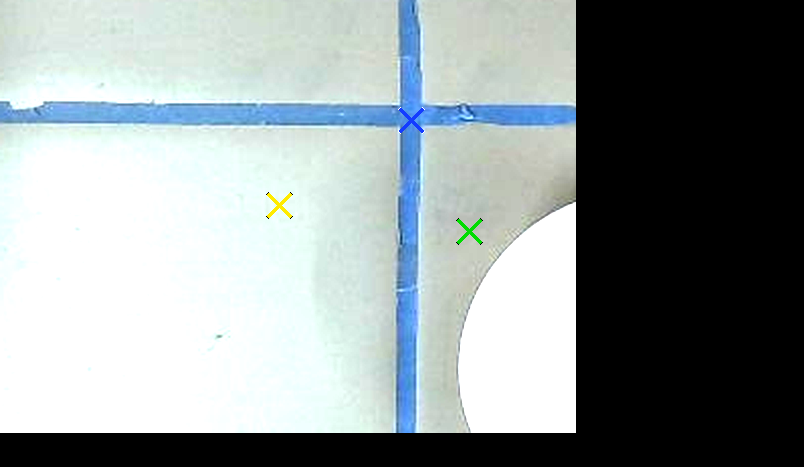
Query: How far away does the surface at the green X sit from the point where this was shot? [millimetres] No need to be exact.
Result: 447 mm
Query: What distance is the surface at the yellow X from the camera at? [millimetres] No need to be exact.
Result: 455 mm
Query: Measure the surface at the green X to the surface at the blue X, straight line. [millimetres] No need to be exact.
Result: 61 mm
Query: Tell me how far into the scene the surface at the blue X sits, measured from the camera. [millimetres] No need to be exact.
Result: 442 mm
